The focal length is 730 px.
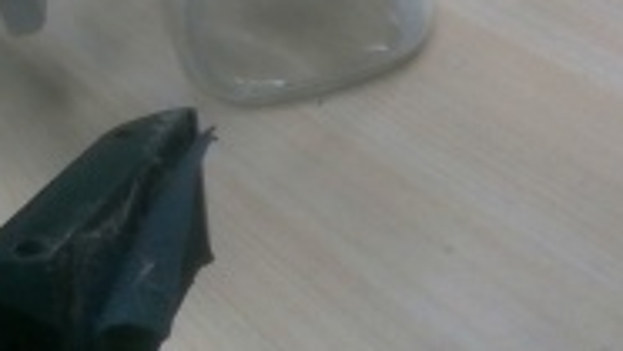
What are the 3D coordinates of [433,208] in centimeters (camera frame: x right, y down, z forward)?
(3.0, 0.8, 17.5)

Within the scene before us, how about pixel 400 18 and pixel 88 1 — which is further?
pixel 88 1

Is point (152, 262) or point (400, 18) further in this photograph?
point (400, 18)

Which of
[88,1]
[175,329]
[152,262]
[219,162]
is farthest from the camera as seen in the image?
[88,1]

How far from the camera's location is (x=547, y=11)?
0.208 meters

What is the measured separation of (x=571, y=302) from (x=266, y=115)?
0.093 m

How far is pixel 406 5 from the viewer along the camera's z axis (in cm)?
21.5

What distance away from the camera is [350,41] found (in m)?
0.208

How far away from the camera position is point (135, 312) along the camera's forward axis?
0.075m

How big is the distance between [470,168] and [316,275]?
1.82 inches

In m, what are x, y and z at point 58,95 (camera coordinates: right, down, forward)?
(-0.071, -0.024, 0.218)

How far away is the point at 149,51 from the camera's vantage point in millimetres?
224

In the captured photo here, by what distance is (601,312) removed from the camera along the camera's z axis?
0.503 ft

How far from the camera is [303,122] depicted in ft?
0.649

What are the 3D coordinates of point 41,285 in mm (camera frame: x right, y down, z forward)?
(-23, 9, 67)

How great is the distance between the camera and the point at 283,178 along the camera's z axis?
7.41 inches

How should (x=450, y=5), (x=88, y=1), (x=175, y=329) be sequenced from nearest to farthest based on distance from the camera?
(x=175, y=329), (x=450, y=5), (x=88, y=1)

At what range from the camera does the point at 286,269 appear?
6.81 inches

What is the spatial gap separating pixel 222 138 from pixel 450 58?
6.7 centimetres

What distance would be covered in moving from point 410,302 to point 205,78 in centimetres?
9.0

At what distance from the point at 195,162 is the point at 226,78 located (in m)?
0.118

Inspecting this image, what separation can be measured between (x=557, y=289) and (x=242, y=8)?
0.125 m

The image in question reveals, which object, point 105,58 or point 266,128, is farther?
point 105,58
